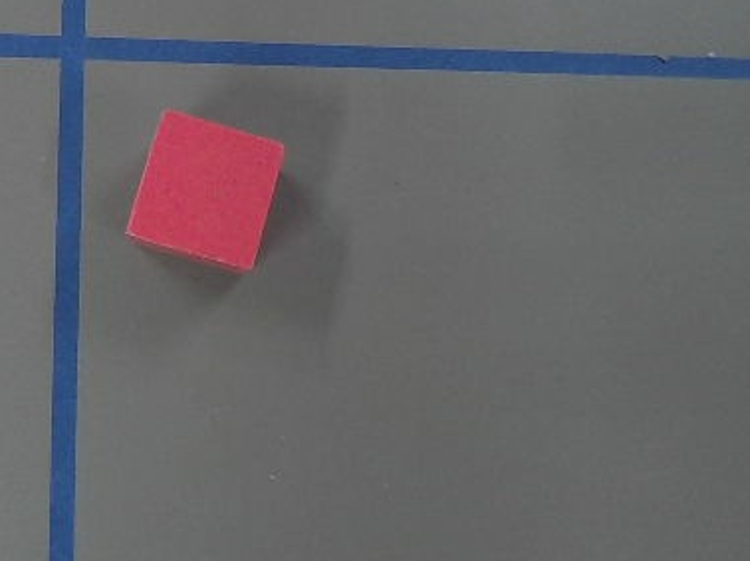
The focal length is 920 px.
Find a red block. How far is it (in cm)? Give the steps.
Position in the image: (205, 195)
Opposite edges: (187, 257), (225, 125)
Span in the image = sqrt((225 - 187)^2 + (257 - 125)^2) = 137 px
Physical span ≈ 5.2 cm
Distance from the camera = focal length * physical span / span in the image = 920 * 5.2 / 137 = 34.9 cm
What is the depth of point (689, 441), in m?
0.417
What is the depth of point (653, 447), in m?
0.415
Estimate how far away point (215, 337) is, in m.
0.397
